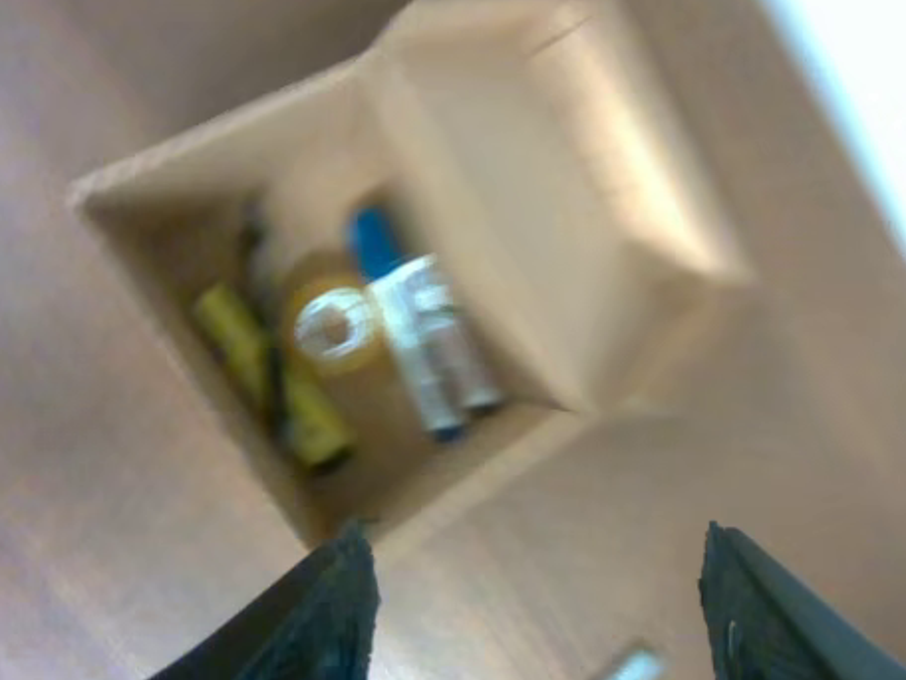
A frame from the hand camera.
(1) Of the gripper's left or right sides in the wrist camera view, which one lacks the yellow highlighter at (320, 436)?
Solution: right
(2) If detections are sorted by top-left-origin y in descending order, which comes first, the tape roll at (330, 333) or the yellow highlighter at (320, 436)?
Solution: the yellow highlighter
